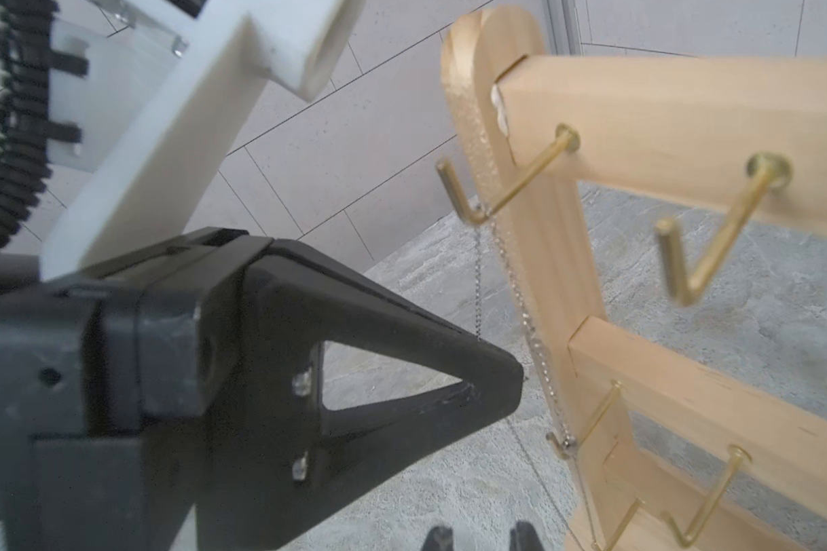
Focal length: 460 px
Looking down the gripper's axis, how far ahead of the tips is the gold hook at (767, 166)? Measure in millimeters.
11

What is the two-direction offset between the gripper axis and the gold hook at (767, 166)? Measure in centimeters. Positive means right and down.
[4.6, -7.1]

